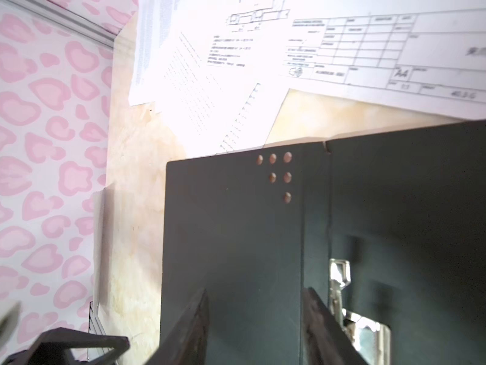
* **sideways and up-down end effector shift to the sheet located at (x=455, y=58):** 0.103 metres to the right and 0.094 metres up.
* **the sheet located at (x=455, y=58) depth along approach from fingertips:** 0.055 metres.
